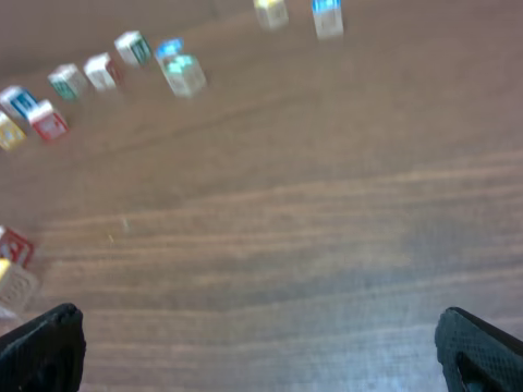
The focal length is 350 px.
Suppose the image is rotated so its left edge becomes the top edge. Would the green-faced cube near x=132, y=45 be above or below the white cube near x=330, y=20?
Answer:
Above.
After swapping the positions of the white cube near x=330, y=20 and the green-faced cube near x=132, y=45 in an editor, which side of the green-faced cube near x=132, y=45 is the white cube near x=330, y=20 on, left or right?
Answer:
Left.
